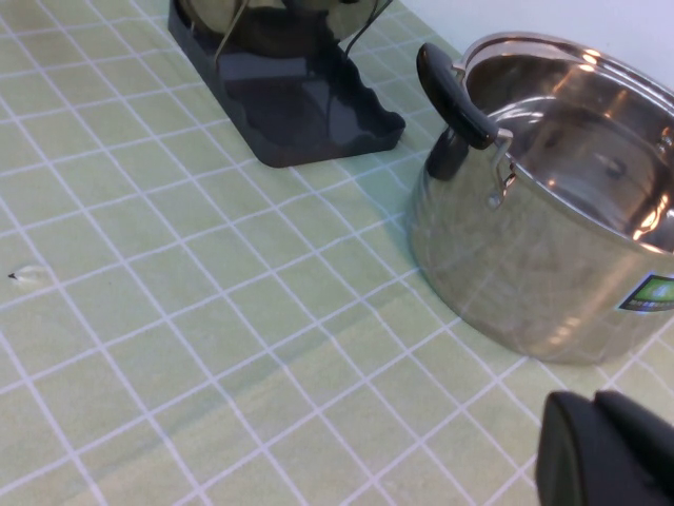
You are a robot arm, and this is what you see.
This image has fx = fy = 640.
The point at 182,271 sits deeper in the scene than the point at 175,487, by 8.3 centimetres.
Depth comparison of the point at 244,33 and the point at 259,372: the farther is the point at 244,33.
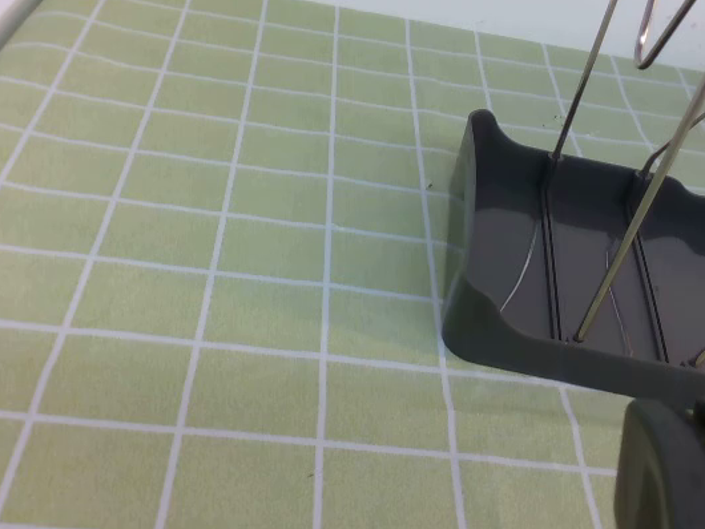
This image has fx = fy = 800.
Depth comparison of the point at 415,376 and the point at 617,56: the farther is the point at 617,56.
